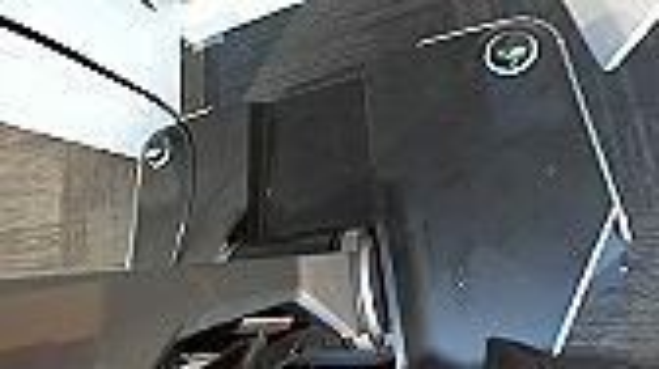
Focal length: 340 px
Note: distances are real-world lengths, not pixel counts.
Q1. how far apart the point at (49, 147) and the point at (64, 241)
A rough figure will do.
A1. About 31 centimeters.

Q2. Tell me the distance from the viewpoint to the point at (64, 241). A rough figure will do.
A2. About 100 centimeters.

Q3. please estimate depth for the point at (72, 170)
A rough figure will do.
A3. About 102 centimeters.

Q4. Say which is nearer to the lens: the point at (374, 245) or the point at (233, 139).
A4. The point at (374, 245).

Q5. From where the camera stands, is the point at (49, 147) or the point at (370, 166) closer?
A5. The point at (370, 166).

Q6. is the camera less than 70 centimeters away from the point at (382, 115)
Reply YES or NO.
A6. YES.

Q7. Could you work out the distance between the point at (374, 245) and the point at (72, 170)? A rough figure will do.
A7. About 104 centimeters.

